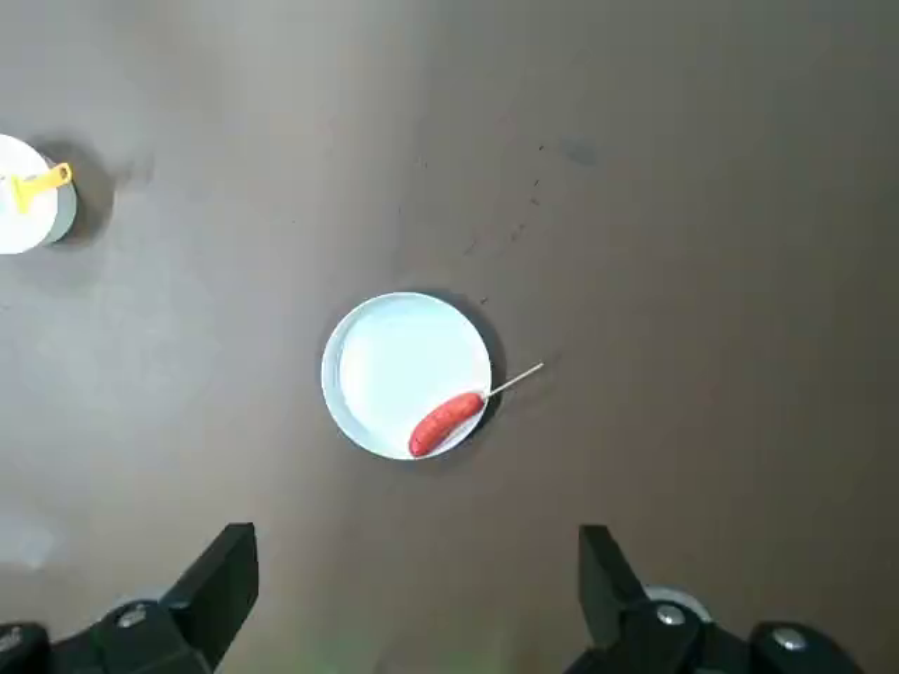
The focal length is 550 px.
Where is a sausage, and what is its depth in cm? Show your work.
Position in the image: (460, 407)
Edge pixels: (411, 448), (476, 393)
Size in the image = √((476 - 411)² + (448 - 393)²) = 85 px
Real size ≈ 9.2 cm
Distance = focal length × real size / size in the image = 550 × 9.2 / 85 = 59.5 cm
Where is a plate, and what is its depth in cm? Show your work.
Position in the image: (403, 351)
Edge pixels: (340, 426), (459, 313)
Size in the image = √((459 - 340)² + (426 - 313)²) = 164 px
Real size ≈ 17.9 cm
Distance = focal length × real size / size in the image = 550 × 17.9 / 164 = 60.0 cm
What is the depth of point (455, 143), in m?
0.568
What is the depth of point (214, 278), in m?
0.596
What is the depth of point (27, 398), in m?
0.622
